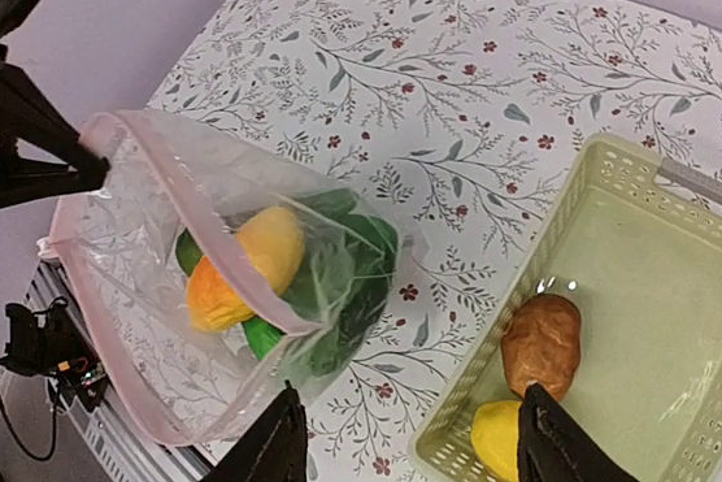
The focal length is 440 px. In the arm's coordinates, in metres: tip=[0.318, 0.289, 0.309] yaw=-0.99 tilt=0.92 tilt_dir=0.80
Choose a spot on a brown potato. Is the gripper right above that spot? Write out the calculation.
Brown potato: at (542, 342)
Spot straight below the gripper: (504, 383)
Gap right in the picture ~ 0.034 m
Gap up in the picture ~ 0.029 m
Picture right, in the arm's axes = (cos(yaw), sin(yaw)) = (cos(-0.99), sin(-0.99)) = (0.549, -0.836)
Picture up, in the arm's axes = (-sin(yaw), cos(yaw)) = (0.836, 0.549)
Move = gap right * picture right + gap up * picture up = 0.034 * (0.549, -0.836) + 0.029 * (0.836, 0.549) = (0.043, -0.013) m
Goal = tip + move = (0.318, 0.289) + (0.043, -0.013) = (0.361, 0.276) m
Length of the move = sqrt(0.043**2 + (-0.013)**2) = 0.045 m
Lined up (within 0.02 m)? 0.045 >= 0.02, so no
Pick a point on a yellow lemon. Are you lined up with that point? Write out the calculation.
Yellow lemon: at (496, 417)
Spot straight below the gripper: (504, 383)
Gap right in the picture ~ -0.003 m
Gap up in the picture ~ -0.025 m
Picture right, in the arm's axes = (cos(yaw), sin(yaw)) = (cos(-0.99), sin(-0.99)) = (0.549, -0.836)
Picture up, in the arm's axes = (-sin(yaw), cos(yaw)) = (0.836, 0.549)
Move = gap right * picture right + gap up * picture up = -0.003 * (0.549, -0.836) + (-0.025) * (0.836, 0.549) = (-0.023, -0.011) m
Goal = tip + move = (0.318, 0.289) + (-0.023, -0.011) = (0.295, 0.278) m
Length of the move = sqrt((-0.023)**2 + (-0.011)**2) = 0.025 m
Lined up (within 0.02 m)? 0.025 >= 0.02, so no
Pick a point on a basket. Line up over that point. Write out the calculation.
Basket: at (686, 287)
Spot straight below the gripper: (504, 383)
Gap right in the picture ~ 0.172 m
Gap up in the picture ~ 0.060 m
Picture right, in the arm's axes = (cos(yaw), sin(yaw)) = (cos(-0.99), sin(-0.99)) = (0.549, -0.836)
Picture up, in the arm's axes = (-sin(yaw), cos(yaw)) = (0.836, 0.549)
Move = gap right * picture right + gap up * picture up = 0.172 * (0.549, -0.836) + 0.060 * (0.836, 0.549) = (0.145, -0.111) m
Goal = tip + move = (0.318, 0.289) + (0.145, -0.111) = (0.463, 0.178) m
Length of the move = sqrt(0.145**2 + (-0.111)**2) = 0.183 m
Lined up before moving (within 0.02 m)? 0.183 >= 0.02, so no
